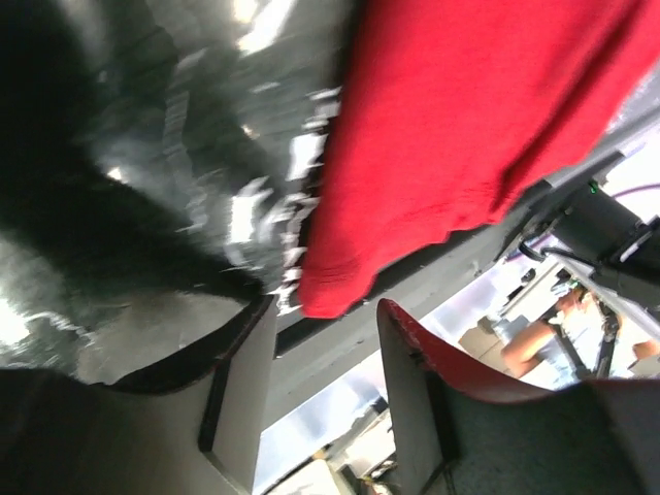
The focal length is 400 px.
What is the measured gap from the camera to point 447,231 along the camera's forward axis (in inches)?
7.72

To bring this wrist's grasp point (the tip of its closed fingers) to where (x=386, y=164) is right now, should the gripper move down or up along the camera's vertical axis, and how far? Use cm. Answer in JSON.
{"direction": "up", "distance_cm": 4.5}

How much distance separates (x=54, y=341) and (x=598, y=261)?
0.434 metres

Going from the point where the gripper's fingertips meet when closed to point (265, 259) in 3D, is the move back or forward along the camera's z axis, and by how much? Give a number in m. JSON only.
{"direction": "back", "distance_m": 0.019}

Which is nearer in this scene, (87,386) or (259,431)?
(87,386)

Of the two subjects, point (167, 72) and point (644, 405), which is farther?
point (167, 72)

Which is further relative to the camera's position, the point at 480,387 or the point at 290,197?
the point at 290,197

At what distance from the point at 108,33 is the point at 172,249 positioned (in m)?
0.052

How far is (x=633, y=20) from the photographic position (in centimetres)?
14.7

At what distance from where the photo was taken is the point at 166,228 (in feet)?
0.302

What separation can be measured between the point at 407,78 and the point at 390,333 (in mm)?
70

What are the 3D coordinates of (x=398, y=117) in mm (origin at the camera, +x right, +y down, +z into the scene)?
(18, -36, 108)

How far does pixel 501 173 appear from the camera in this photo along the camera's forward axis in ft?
0.640

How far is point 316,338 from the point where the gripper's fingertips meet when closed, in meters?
0.083

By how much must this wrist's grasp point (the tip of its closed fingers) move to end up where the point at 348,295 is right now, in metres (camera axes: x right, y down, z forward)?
(0.008, -0.002, 0.010)

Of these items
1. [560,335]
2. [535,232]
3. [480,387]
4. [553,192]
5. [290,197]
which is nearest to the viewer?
[480,387]

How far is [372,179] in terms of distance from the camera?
12.1cm

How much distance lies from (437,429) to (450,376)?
11 mm

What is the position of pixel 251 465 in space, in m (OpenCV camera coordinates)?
(-0.022, 0.059, 0.110)

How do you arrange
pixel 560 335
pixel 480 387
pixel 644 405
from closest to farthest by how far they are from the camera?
pixel 644 405
pixel 480 387
pixel 560 335

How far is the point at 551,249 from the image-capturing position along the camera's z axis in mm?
417

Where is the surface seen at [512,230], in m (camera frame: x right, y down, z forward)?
(0.159, -0.018, 0.354)

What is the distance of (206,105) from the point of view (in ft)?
0.248

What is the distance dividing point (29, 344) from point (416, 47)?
112 mm

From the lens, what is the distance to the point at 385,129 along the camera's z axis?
10.8cm

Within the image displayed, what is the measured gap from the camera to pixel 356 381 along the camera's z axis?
42.1cm
